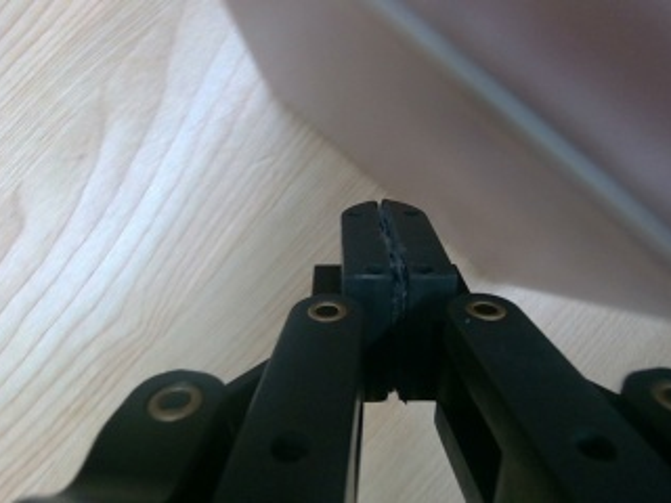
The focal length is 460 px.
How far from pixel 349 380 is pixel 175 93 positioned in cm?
16.3

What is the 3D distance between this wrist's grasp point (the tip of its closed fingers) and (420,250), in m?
0.015

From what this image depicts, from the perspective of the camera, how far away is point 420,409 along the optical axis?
184mm

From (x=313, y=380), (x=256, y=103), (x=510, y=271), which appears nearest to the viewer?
(x=313, y=380)

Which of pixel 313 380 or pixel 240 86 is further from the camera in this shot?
pixel 240 86

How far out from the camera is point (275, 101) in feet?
0.609

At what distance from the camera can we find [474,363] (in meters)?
0.068

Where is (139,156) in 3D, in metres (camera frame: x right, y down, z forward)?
(-0.080, -0.039, 0.187)

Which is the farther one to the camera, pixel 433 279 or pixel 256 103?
pixel 256 103

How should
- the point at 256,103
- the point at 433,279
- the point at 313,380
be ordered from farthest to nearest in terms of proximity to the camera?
1. the point at 256,103
2. the point at 433,279
3. the point at 313,380

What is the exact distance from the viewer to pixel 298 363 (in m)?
0.068

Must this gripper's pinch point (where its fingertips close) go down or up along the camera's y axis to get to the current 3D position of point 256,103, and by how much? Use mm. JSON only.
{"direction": "up", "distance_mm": 56}

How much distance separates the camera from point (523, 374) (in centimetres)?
6.4

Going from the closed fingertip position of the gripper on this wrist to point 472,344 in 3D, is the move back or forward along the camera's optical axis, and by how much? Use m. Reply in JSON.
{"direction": "back", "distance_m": 0.037}

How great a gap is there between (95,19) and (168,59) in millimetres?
35

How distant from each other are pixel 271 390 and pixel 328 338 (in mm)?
15

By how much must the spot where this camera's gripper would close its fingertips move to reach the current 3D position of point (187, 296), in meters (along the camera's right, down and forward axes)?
(-0.068, 0.023, 0.079)

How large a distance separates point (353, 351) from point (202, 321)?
0.130m

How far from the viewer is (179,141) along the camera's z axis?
0.187 meters

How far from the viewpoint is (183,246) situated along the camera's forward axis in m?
0.187

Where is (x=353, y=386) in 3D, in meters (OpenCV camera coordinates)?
(0.002, 0.019, 0.063)

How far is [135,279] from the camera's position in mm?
187

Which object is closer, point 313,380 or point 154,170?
point 313,380

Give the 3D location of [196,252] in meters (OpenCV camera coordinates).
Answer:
(-0.057, 0.000, 0.187)

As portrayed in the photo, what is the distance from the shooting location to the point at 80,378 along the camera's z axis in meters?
0.188

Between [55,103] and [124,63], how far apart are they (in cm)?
3.3

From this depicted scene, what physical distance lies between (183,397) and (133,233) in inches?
5.51
